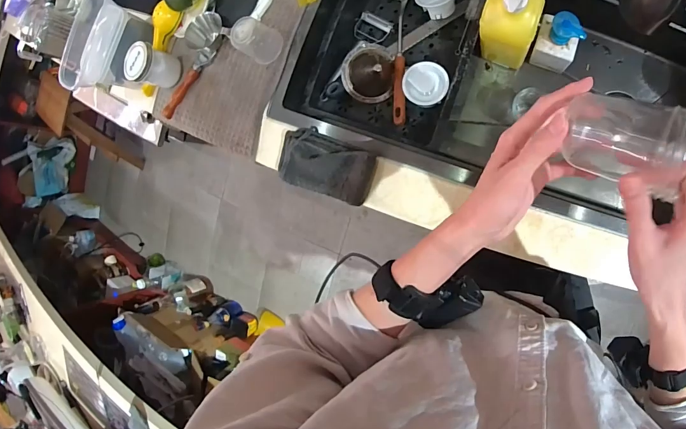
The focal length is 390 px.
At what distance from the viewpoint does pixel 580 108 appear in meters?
0.264

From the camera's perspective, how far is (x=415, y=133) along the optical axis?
59.9cm

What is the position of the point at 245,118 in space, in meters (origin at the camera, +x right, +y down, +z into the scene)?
(-0.156, -0.140, 0.581)

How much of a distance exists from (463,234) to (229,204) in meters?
1.357

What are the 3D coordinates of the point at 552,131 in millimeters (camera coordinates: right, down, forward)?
(146, -56, 241)

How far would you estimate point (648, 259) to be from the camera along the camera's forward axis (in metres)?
0.219

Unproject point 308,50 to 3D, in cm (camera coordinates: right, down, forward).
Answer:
(-6.2, -25.1, 57.7)

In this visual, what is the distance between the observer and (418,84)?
566mm

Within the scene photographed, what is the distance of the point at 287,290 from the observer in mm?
1472

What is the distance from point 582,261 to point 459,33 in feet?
1.347

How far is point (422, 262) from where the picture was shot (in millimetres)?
322

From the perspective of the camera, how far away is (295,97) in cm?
59.3

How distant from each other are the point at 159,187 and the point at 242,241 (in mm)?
548

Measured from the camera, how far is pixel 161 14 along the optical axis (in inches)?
22.11

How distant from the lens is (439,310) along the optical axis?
357 millimetres

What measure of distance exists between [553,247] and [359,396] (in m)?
0.364
